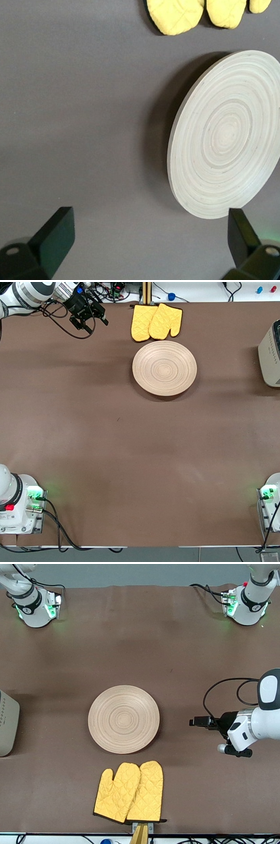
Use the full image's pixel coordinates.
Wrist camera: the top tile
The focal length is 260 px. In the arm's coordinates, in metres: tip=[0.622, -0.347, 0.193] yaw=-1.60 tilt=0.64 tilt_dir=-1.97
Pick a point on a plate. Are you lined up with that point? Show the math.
Plate: at (229, 135)
Spot straight below the gripper: (67, 136)
Offset right in the image ~ 0.273 m
Offset up in the image ~ -0.054 m
Image right, in the arm's axes = (cos(yaw), sin(yaw)) = (cos(-1.60), sin(-1.60)) = (-0.029, -1.000)
Image up, in the arm's axes = (-sin(yaw), cos(yaw)) = (1.000, -0.029)
Move = offset right * image right + offset up * image up = 0.273 * (-0.029, -1.000) + (-0.054) * (1.000, -0.029) = (-0.062, -0.271) m
Goal = tip + move = (0.622, -0.347) + (-0.062, -0.271) = (0.560, -0.618) m
Length of the move = sqrt((-0.062)**2 + (-0.271)**2) = 0.278 m
Lined up (within 0.02 m)? 0.278 >= 0.02, so no
